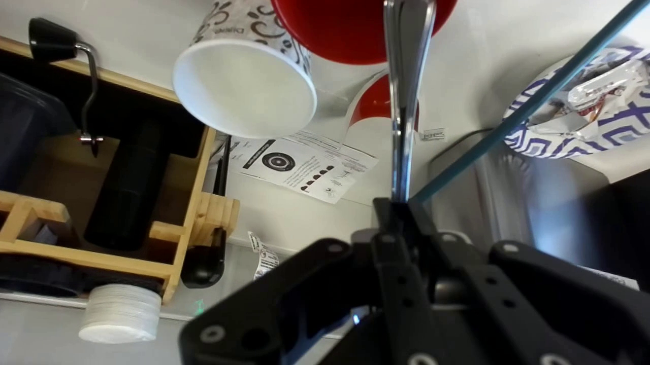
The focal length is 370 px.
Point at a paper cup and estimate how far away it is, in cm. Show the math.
Position in the image: (245, 90)
Edges: (173, 69), (310, 69)
Size in pixels = 310 - 173 = 137 px
Physical size: about 7.9 cm
Distance from the camera = focal length * physical size / size in pixels = 370 * 7.9 / 137 = 21.3 cm
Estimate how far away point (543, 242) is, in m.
0.391
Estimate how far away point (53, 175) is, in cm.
40.6
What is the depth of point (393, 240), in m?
0.126
